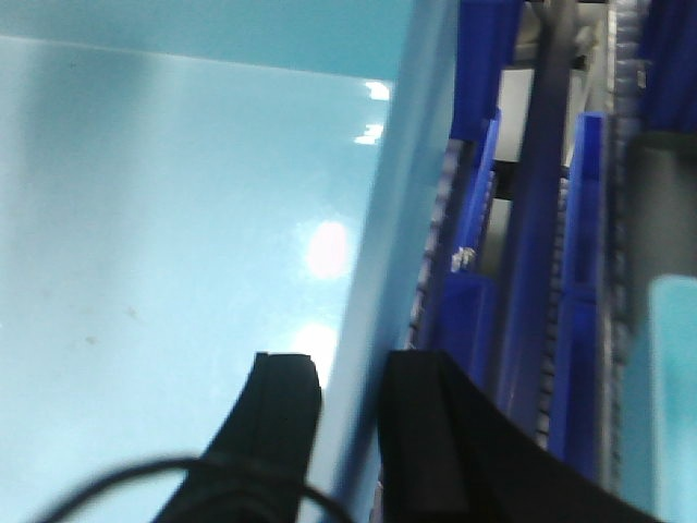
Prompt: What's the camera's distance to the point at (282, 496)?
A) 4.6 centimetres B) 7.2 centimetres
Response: B) 7.2 centimetres

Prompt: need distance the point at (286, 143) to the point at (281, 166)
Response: 1.1 centimetres

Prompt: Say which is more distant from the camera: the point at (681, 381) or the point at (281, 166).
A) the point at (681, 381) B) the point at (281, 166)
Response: A) the point at (681, 381)

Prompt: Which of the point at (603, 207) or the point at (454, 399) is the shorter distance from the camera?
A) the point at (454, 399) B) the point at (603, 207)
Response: A) the point at (454, 399)

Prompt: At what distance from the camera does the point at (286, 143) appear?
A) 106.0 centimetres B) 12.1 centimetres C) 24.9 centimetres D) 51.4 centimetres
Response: C) 24.9 centimetres

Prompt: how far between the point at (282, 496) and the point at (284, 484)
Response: 0.3 centimetres

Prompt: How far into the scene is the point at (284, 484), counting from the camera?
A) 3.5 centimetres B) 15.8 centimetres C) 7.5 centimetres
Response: C) 7.5 centimetres

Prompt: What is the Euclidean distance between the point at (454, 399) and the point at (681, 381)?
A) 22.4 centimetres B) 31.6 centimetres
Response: B) 31.6 centimetres

